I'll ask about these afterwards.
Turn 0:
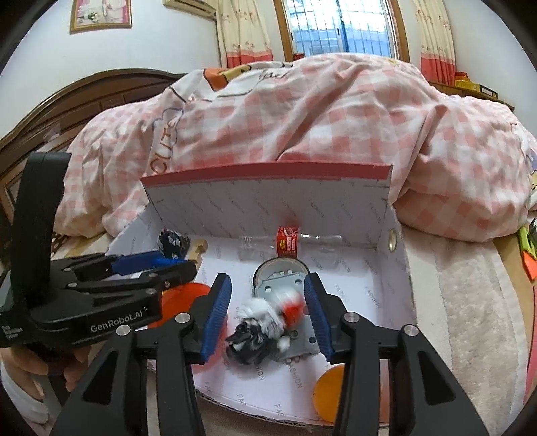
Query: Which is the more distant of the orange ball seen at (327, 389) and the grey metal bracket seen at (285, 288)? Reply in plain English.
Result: The grey metal bracket is the farther one.
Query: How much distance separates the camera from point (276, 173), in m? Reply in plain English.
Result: Approximately 0.169 meters.
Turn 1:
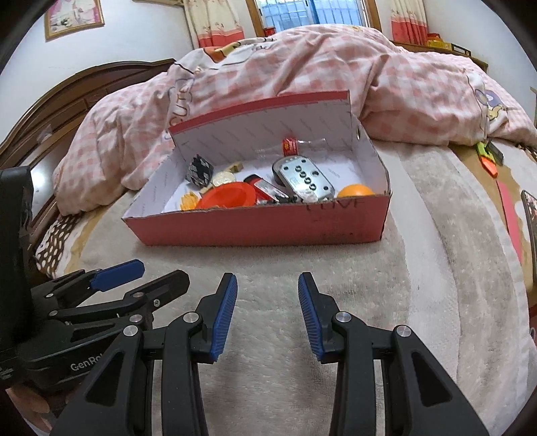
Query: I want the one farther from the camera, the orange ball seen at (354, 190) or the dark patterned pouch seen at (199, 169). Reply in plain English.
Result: The more distant is the dark patterned pouch.
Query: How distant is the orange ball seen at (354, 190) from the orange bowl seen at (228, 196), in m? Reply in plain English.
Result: roughly 0.132 meters
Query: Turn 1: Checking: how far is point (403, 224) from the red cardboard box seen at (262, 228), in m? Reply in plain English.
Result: roughly 0.134 meters
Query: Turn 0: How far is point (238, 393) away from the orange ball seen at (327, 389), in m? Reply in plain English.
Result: Roughly 0.065 meters.
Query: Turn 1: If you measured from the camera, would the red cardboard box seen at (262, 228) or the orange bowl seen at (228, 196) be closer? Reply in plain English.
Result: That's the red cardboard box.
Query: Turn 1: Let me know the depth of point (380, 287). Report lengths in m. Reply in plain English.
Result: Roughly 0.133 meters from the viewpoint.
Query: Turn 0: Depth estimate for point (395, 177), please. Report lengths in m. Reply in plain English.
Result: Close to 0.159 meters.
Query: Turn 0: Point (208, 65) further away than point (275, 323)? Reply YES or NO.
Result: YES
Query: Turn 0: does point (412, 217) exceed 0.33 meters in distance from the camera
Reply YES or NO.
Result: NO
